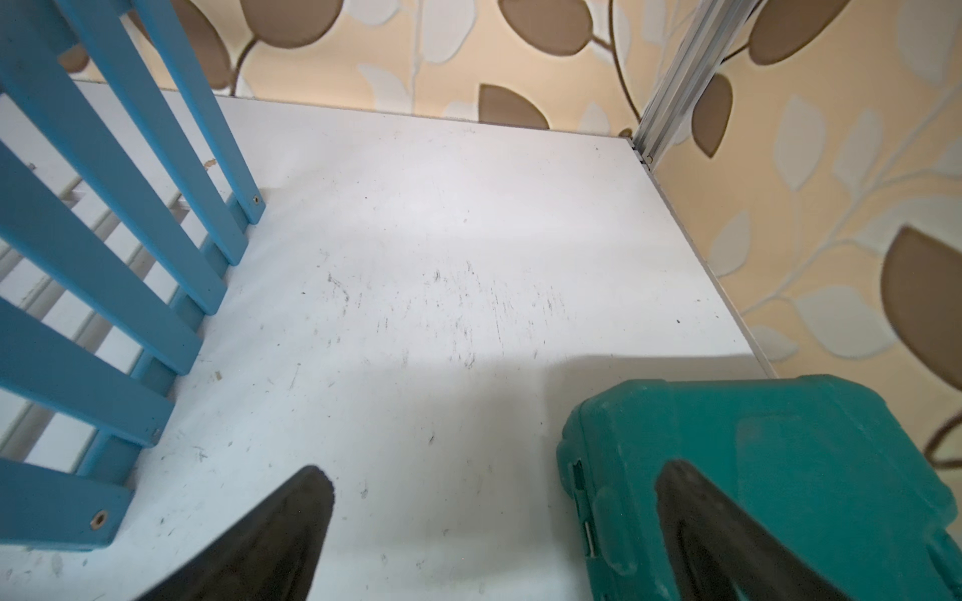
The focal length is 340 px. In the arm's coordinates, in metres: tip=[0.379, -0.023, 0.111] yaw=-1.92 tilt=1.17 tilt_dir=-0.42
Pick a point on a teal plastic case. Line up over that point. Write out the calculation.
Teal plastic case: pixel (781, 442)
Going straight down, the gripper lands at: (458, 535)
Error right in the image ≈ 0.157 m
Error up in the image ≈ 0.035 m
Image right, in the arm's axes = (cos(yaw), sin(yaw)) = (cos(-1.92), sin(-1.92)) = (-0.342, -0.940)
Image up, in the arm's axes = (-sin(yaw), cos(yaw)) = (0.940, -0.342)
Move = error right × image right + error up × image up = 0.157 × (-0.342, -0.940) + 0.035 × (0.940, -0.342) = (-0.021, -0.160) m
Goal = tip + move = (0.379, -0.023) + (-0.021, -0.160) = (0.358, -0.183) m
Length of the move = √((-0.021)² + (-0.160)²) = 0.161 m
Lined up already (within 0.02 m)? 0.161 ≥ 0.02, so no
